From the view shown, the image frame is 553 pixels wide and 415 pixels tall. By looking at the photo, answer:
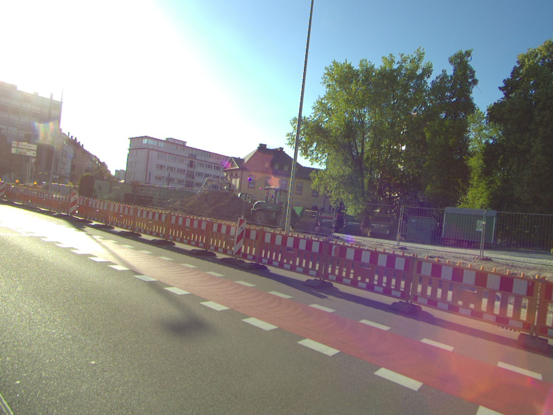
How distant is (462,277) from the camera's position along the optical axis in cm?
629

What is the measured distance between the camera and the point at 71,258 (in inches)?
306

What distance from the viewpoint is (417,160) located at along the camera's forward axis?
44.4m

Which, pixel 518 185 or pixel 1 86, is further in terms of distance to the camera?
pixel 1 86

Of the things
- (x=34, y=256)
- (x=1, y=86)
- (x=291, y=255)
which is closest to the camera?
(x=34, y=256)

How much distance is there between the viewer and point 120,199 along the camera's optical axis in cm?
3344

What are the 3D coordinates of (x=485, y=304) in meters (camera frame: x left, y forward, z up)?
(-4.89, 7.68, -2.18)

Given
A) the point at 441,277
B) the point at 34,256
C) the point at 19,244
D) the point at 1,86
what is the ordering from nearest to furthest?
the point at 441,277, the point at 34,256, the point at 19,244, the point at 1,86

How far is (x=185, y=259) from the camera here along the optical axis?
9.72 m

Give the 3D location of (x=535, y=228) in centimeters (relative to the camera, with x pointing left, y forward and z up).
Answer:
(-2070, 2615, -160)

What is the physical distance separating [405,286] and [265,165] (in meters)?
66.7

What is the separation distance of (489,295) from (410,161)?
121 feet

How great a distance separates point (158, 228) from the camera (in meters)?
17.1

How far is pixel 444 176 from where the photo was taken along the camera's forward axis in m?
30.8

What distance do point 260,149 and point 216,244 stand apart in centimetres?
6637

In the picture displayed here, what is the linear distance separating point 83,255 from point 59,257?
2.03 ft

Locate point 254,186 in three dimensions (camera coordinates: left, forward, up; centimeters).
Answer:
(467, 7273, 427)

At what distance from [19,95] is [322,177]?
250 feet

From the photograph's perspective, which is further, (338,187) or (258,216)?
(338,187)

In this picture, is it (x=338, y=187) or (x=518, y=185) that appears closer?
(x=518, y=185)

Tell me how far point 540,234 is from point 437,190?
838 cm

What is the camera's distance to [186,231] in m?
16.6

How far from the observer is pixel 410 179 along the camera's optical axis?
43.1 meters
